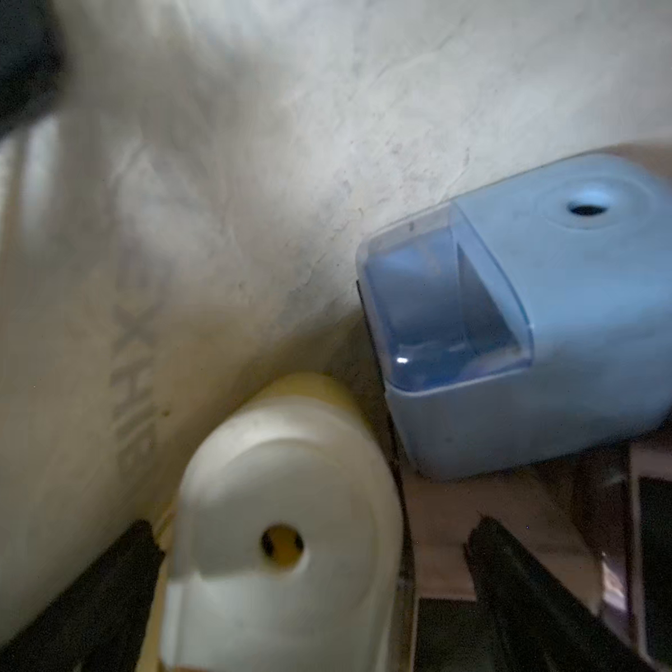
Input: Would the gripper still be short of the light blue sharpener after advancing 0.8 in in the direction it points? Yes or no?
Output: No.
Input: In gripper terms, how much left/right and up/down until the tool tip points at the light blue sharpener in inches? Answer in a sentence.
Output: For the TCP to aim directly at the light blue sharpener, the required in-plane correction is 1.8 in right and 2.3 in up.
